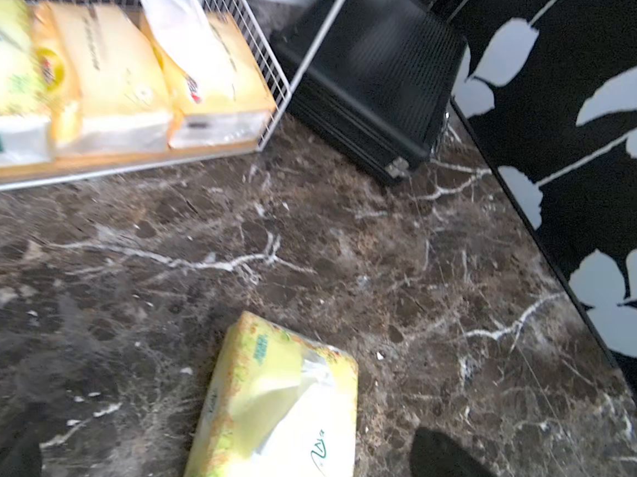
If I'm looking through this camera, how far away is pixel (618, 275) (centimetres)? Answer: about 59.8 centimetres
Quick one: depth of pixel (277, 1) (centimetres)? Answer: about 56.2 centimetres
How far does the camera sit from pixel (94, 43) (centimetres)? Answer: about 25.1 centimetres
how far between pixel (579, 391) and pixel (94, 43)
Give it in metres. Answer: about 0.573 metres
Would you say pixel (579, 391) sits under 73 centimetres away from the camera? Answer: yes
